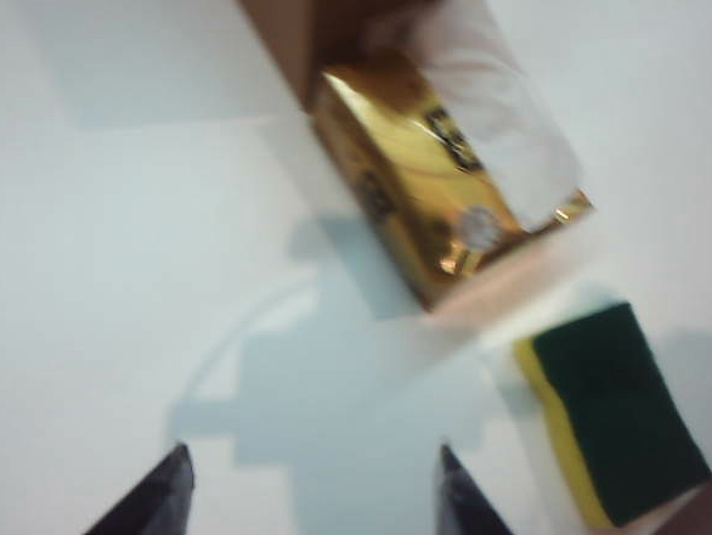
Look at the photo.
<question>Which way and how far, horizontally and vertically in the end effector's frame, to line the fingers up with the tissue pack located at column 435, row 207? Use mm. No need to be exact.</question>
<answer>Aligning the claw with the tissue pack located at column 435, row 207 in the gripper frame takes 43 mm to the right and 41 mm down.</answer>
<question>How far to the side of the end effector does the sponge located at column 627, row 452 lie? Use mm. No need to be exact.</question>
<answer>For the fingers to line up with the sponge located at column 627, row 452, the hand should shift 147 mm to the right.</answer>
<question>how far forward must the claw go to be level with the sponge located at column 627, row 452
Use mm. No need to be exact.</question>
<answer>Only counting the approach direction, the sponge located at column 627, row 452 is forward of the fingertip plane by 142 mm.</answer>
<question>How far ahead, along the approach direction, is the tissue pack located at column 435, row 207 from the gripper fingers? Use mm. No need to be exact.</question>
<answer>The forward distance from the fingertips along the gripper's pointing direction to the tissue pack located at column 435, row 207 is 193 mm.</answer>
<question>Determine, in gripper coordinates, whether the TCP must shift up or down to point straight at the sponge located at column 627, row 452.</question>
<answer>In the gripper's own frame, pointing straight at the sponge located at column 627, row 452 requires the gripper to move down.</answer>
